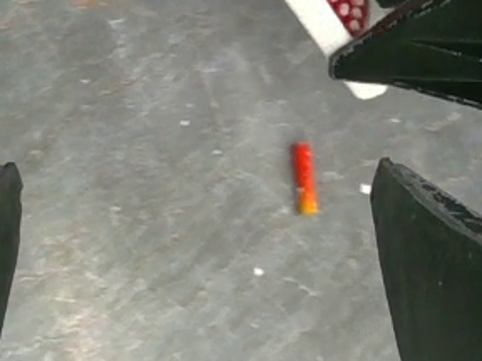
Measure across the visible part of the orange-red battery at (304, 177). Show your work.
Actual size: about 4.4 cm
Opposite edges: (302, 142), (308, 214)
Size in the image = sqrt((308 - 302)^2 + (214 - 142)^2) = 72 px
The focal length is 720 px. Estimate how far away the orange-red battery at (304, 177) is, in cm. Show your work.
Distance = focal length * actual size / size in the image = 720 * 4.4 / 72 = 44.0 cm
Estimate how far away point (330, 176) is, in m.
0.458
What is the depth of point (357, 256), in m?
0.455
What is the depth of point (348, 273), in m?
0.450
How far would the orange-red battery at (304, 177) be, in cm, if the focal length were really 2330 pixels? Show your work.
Distance = focal length * actual size / size in the image = 2330 * 4.4 / 72 = 142.4 cm
